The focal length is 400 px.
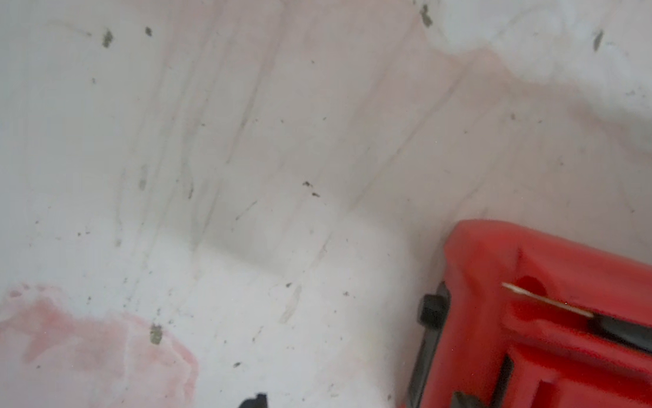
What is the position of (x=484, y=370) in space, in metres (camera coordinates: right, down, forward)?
(0.039, 0.038, 0.095)

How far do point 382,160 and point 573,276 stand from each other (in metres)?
0.063

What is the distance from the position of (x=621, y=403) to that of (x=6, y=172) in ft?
0.574

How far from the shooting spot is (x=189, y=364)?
0.137 metres

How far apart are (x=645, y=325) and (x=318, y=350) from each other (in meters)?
0.093

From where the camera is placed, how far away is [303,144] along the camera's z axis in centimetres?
12.7

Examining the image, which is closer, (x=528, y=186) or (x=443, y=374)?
(x=443, y=374)

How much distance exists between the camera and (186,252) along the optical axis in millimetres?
132

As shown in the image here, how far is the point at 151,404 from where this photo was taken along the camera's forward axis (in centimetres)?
13.9

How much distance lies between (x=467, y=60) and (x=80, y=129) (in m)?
0.122

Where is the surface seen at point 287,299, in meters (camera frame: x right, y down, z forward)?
(-0.012, 0.030, 0.134)

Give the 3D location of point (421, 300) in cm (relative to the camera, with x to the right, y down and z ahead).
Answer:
(3.1, 2.9, 12.5)

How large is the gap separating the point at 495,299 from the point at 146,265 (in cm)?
10.6

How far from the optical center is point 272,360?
0.137m

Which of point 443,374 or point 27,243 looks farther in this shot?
point 27,243

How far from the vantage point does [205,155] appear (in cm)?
12.8

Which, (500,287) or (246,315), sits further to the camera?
(246,315)

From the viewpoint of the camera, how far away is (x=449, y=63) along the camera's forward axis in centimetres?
12.4

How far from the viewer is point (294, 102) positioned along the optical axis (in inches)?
4.94

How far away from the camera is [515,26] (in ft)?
0.400

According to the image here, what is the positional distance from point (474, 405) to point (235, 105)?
0.332 ft
